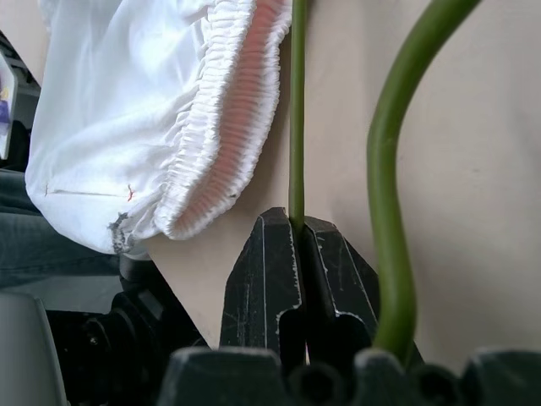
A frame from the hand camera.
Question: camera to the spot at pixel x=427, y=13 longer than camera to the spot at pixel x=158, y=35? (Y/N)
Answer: N.

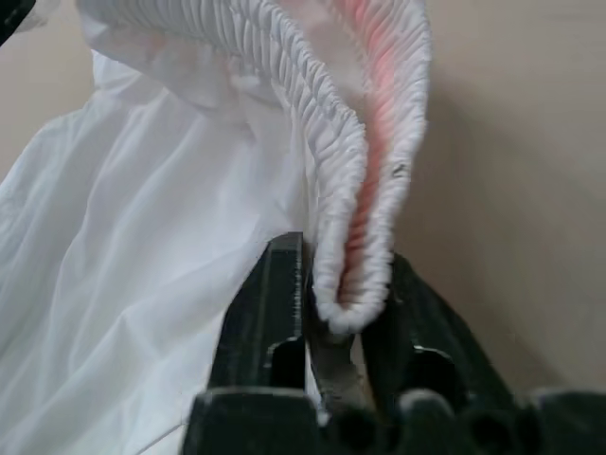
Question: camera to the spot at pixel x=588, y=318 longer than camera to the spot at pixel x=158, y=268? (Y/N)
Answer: N.

